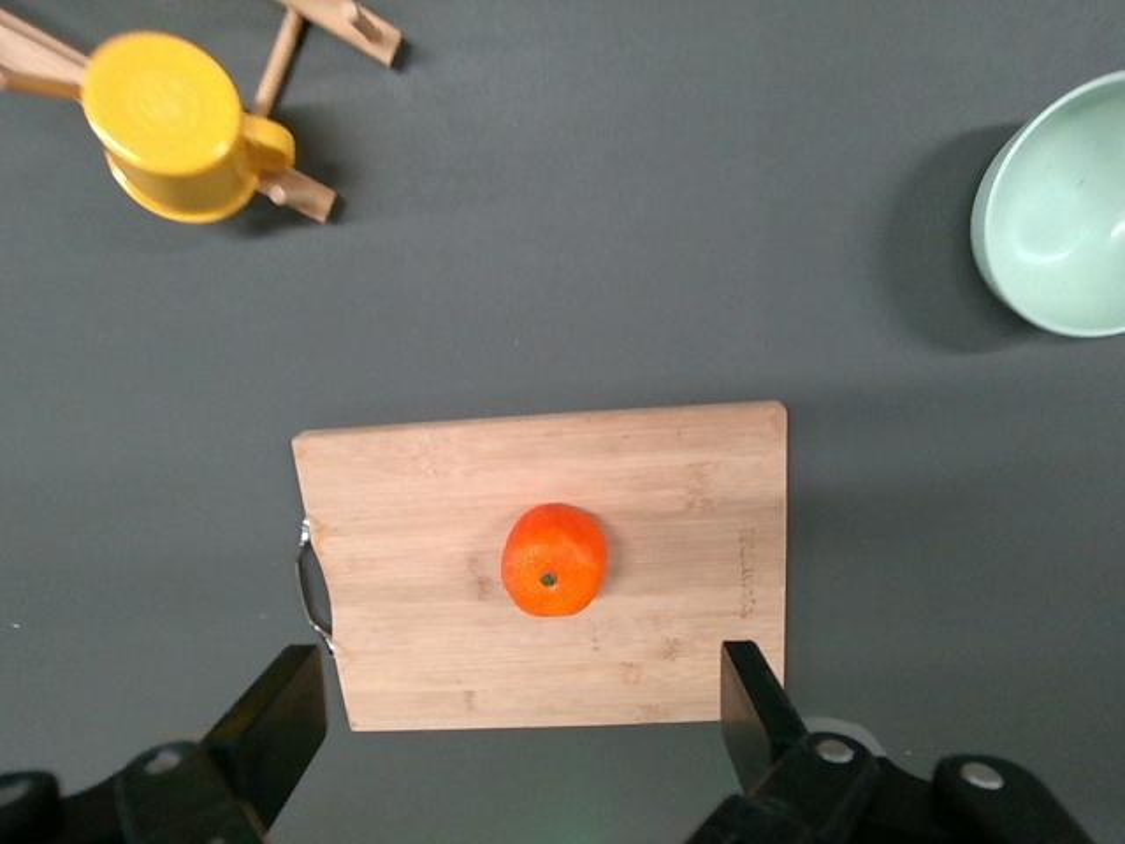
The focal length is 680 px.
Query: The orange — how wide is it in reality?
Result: 6.6 cm
